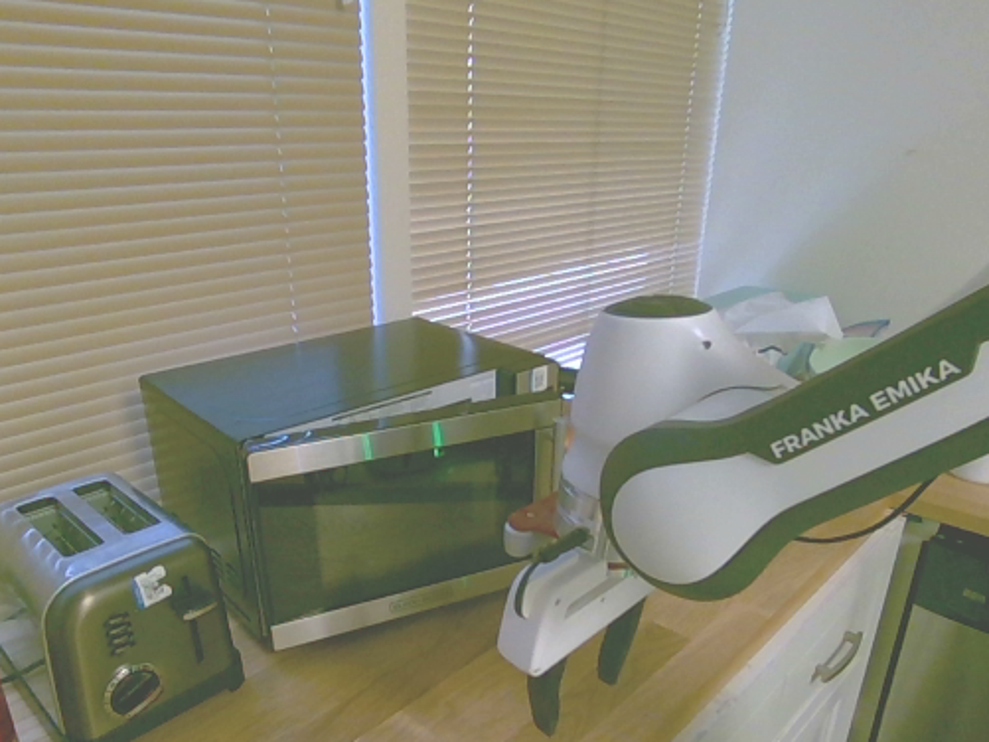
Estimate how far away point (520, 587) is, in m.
0.519
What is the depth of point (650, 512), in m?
0.403
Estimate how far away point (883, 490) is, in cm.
34.7
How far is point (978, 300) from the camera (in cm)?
31.6
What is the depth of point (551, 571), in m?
0.533
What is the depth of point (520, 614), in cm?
53.5
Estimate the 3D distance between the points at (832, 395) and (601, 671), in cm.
40.2
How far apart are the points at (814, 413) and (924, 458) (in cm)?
4.7
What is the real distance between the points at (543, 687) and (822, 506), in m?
0.301
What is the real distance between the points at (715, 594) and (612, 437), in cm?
13.4
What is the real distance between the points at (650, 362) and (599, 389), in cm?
3.9
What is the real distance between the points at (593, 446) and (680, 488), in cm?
13.3
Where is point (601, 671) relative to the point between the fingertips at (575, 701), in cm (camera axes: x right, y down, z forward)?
2.7, -1.8, 2.6
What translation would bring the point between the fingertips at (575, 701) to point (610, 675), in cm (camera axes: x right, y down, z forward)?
3.4, -1.7, 1.8
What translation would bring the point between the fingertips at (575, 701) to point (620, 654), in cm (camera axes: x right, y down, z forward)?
3.9, -3.9, 0.3
